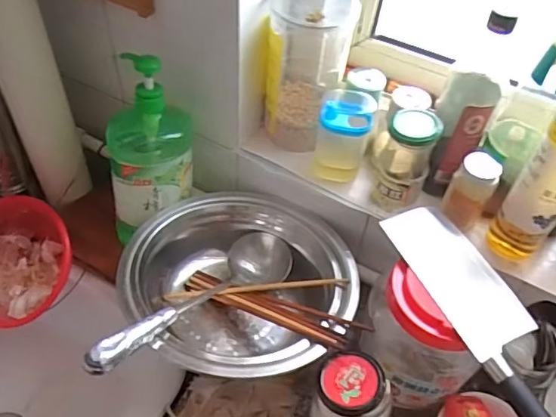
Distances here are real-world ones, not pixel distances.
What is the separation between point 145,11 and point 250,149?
21.1 centimetres

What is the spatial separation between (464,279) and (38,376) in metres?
0.631

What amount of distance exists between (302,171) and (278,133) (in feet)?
0.205

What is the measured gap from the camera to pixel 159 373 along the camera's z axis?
0.622 m

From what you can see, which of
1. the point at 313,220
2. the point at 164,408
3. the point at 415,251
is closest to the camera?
the point at 415,251

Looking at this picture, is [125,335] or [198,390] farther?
[198,390]

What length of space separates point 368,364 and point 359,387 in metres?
0.027

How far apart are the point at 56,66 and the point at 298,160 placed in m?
0.334

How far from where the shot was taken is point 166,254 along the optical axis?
65.8cm

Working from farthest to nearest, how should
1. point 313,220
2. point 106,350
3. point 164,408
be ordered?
point 313,220 → point 164,408 → point 106,350

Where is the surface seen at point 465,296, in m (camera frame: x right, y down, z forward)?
(0.192, 0.090, 0.530)

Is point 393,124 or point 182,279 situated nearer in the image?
point 393,124

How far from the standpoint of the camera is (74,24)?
0.643m

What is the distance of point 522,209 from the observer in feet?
1.850

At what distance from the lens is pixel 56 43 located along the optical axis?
2.123 feet

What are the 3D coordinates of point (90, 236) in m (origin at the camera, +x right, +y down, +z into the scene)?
(-0.264, 0.040, 0.731)

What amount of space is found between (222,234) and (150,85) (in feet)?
0.721

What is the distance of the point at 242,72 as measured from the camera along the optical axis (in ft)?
2.024

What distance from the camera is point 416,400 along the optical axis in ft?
1.936

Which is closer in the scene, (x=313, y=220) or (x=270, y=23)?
(x=270, y=23)

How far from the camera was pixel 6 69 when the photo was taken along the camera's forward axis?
63.6 centimetres

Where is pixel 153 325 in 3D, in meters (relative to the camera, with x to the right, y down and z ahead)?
(-0.127, 0.119, 0.530)

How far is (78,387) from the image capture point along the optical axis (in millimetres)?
743
